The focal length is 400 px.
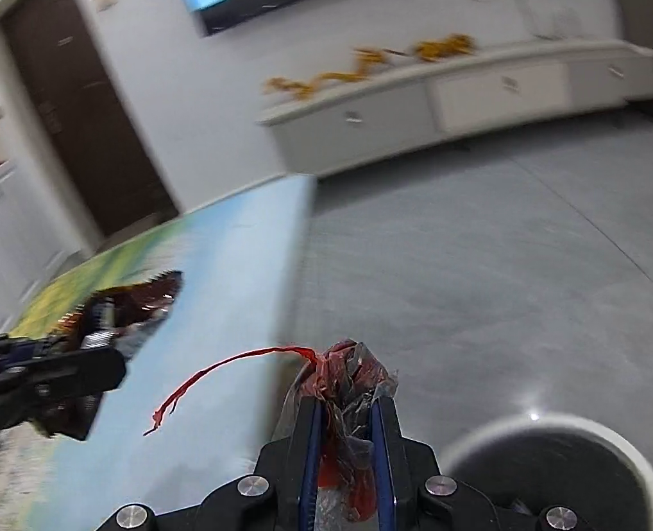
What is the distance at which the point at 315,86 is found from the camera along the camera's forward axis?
4.853 feet

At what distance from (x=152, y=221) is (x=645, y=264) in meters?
2.495

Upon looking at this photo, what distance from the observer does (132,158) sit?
232.3 cm

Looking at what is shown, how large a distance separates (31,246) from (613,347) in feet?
9.408

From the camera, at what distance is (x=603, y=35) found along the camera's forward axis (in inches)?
53.73

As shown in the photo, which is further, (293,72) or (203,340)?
(293,72)

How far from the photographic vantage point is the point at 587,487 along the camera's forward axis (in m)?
0.298

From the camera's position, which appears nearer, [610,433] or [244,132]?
[610,433]

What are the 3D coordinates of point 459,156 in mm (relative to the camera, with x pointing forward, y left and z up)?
(1546, -545, 463)

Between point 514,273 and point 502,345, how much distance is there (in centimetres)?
23.1

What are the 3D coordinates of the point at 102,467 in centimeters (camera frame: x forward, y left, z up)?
(21.1, 15.3, -13.0)

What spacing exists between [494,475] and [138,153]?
8.491 feet

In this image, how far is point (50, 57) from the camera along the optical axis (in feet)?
6.188

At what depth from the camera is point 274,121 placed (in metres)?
1.383

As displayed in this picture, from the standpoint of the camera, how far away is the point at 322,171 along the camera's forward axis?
1499 millimetres

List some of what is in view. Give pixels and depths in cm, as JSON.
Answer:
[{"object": "round white-rimmed bin", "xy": [651, 487], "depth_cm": 21.3}]

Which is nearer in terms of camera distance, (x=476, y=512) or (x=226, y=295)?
(x=476, y=512)

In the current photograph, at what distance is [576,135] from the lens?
1406mm
